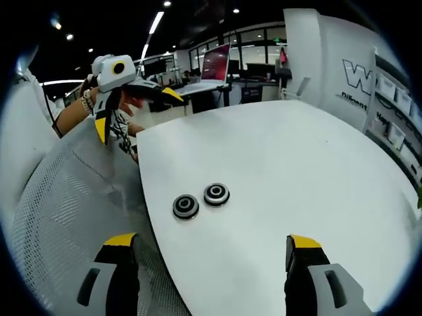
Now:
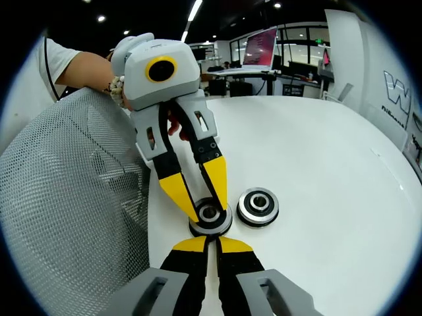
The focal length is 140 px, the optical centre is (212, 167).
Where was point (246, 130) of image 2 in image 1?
[205, 143]
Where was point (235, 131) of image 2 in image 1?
[197, 145]
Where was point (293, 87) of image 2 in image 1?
[252, 89]
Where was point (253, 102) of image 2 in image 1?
[211, 115]
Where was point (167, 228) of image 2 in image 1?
[162, 218]
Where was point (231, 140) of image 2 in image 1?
[195, 153]
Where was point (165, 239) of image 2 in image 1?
[163, 225]
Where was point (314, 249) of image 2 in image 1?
[260, 215]
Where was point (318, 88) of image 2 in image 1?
[277, 86]
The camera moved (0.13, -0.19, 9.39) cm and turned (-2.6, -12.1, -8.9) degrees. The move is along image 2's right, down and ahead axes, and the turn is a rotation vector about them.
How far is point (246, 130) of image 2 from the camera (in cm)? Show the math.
In image 1: (205, 143)
Lens distortion: small
Without the rotation = (205, 143) rotated by (2.6, 12.1, 8.9) degrees = (239, 138)
Disparity in y = 138 - 130 = 8 px, too small to triangulate
Depth by eye ~ 27.0 cm
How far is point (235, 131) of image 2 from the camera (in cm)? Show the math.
In image 1: (197, 145)
Lens distortion: small
Without the rotation = (197, 145) rotated by (2.6, 12.1, 8.9) degrees = (231, 139)
Disparity in y = 139 - 131 = 8 px, too small to triangulate
Depth by eye ~ 27.0 cm
